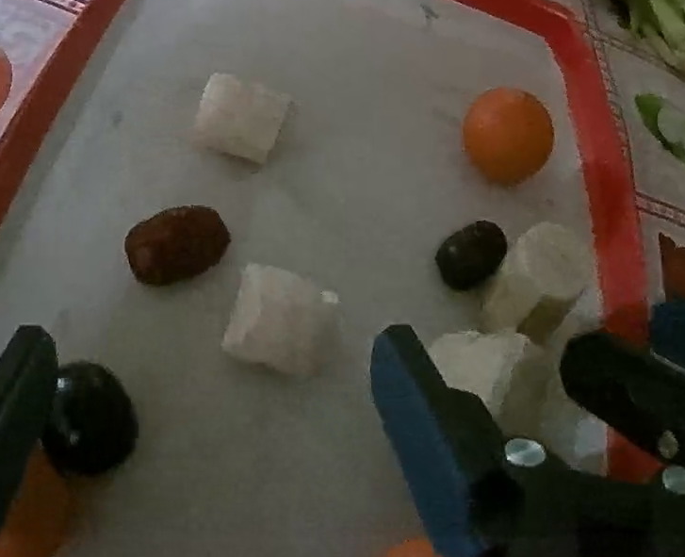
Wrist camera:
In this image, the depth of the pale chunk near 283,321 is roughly 14.4 centimetres.
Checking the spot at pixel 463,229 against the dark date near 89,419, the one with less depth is the dark date near 89,419.
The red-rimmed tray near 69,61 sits 16.2 centimetres from the camera.
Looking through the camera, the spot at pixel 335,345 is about 16.9 centimetres away.
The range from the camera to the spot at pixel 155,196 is 17.2 centimetres.
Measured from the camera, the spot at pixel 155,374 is 14.9 centimetres away.
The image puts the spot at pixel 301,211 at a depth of 18.5 centimetres.
